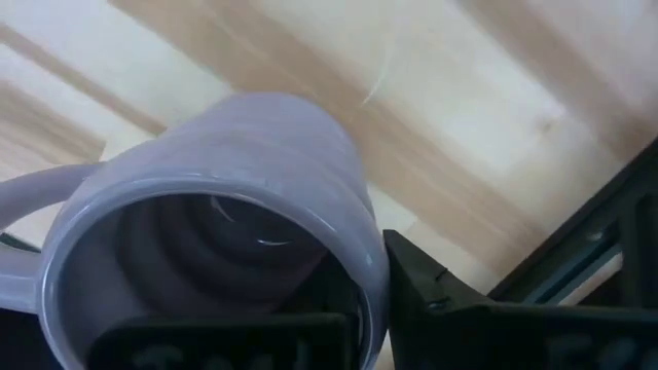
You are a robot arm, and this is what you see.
What's the range from the camera to the spot at column 42, row 88? Use centimetres. Just the number.
16.0
Which of these two is further from the camera: the spot at column 513, row 87, the spot at column 595, row 293?
spot at column 595, row 293
How far from the spot at column 632, row 234 is the spot at column 487, row 61? Use centimetres. Just the number.
12.7
Pick the farther one: the spot at column 374, row 257 or the spot at column 487, row 61.
spot at column 487, row 61
Find the real distance, not the image one, between the spot at column 397, row 90 and the spot at column 595, row 293. Use centimetres. Just the number.
17.6
I want to know how far the spot at column 397, row 90 is from the camera. Use centimetres. Just the number.
16.5
